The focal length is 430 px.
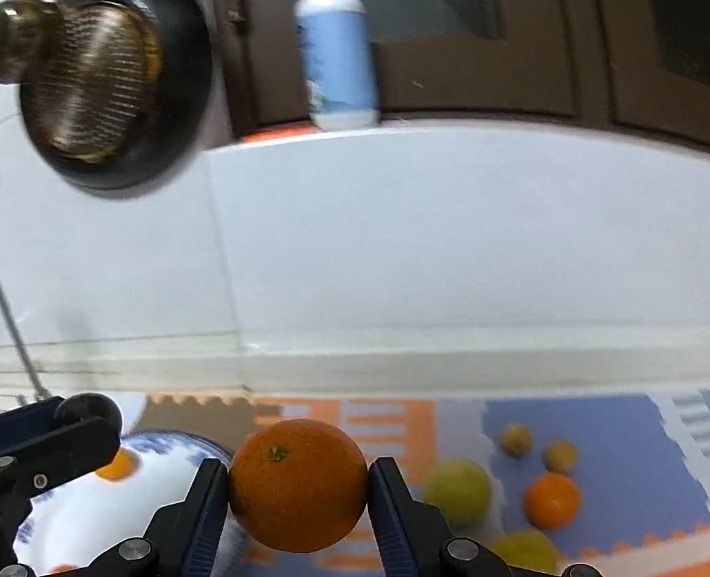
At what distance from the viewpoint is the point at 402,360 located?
400 millimetres

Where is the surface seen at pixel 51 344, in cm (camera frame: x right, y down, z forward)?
(-38.7, 5.9, 44.1)

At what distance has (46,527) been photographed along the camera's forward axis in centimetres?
23.2

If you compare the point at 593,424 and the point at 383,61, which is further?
the point at 383,61

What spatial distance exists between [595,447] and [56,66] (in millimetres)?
579

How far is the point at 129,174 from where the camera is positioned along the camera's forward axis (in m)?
0.34

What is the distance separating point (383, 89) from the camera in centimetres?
38.7

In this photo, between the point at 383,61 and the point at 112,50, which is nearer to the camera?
the point at 112,50

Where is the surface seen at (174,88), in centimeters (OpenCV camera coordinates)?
(-13.9, -17.0, 30.0)

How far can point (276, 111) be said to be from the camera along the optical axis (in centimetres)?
39.9

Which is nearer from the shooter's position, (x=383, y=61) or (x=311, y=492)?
(x=311, y=492)

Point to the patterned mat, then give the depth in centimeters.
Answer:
(635, 500), 24.5 centimeters

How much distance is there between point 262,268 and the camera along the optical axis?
391 mm

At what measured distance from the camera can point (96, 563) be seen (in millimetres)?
57

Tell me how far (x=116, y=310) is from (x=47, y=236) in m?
0.12

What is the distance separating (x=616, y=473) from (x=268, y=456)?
0.31 m

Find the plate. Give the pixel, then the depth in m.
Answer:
[159, 466], 0.307 m

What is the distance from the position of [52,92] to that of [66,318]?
0.27 metres

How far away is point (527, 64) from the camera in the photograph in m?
0.36
